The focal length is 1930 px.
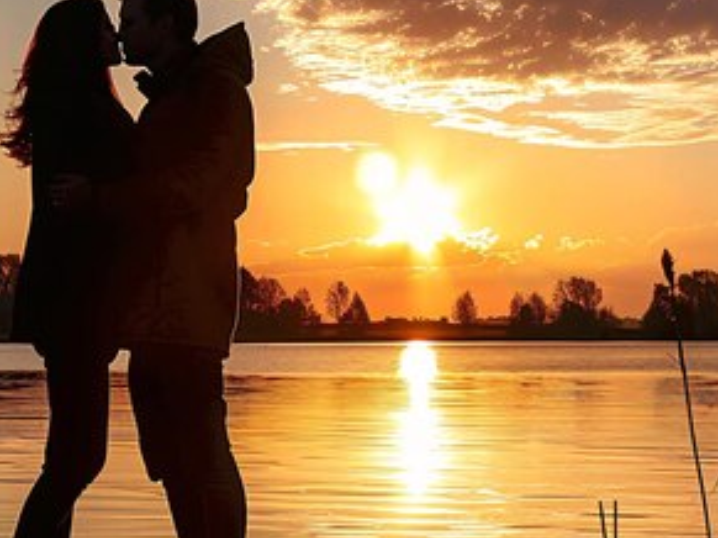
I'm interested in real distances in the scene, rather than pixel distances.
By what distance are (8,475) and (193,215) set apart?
19391 millimetres

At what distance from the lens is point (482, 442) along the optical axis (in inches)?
1371

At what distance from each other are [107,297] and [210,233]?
0.44m

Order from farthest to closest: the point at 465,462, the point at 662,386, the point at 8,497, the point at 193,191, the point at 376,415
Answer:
the point at 662,386
the point at 376,415
the point at 465,462
the point at 8,497
the point at 193,191

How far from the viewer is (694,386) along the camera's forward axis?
74.4 m

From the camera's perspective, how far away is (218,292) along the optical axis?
7.11 m

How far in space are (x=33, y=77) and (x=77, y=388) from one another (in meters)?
1.14

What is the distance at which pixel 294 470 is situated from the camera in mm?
26894

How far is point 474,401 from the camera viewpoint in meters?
59.2

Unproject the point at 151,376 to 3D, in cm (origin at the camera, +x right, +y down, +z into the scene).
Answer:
(-75, 39, 706)

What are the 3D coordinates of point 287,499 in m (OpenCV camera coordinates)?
(-0.82, 2.65, 22.21)

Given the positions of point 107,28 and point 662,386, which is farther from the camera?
point 662,386

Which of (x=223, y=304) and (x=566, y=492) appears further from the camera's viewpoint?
(x=566, y=492)

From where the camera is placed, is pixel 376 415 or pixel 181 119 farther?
pixel 376 415

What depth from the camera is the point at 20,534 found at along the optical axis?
723cm

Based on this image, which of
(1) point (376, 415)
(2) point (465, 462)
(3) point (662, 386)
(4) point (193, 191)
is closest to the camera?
(4) point (193, 191)

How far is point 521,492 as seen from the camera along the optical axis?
2363 centimetres

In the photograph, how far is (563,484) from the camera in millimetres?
24587

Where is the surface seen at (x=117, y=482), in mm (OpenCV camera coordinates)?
(-3215, 2842, 25876)

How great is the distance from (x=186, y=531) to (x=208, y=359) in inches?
27.1

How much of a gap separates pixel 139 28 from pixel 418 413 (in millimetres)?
42017

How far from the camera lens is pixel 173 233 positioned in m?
7.00

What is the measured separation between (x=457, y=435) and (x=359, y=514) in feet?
55.1
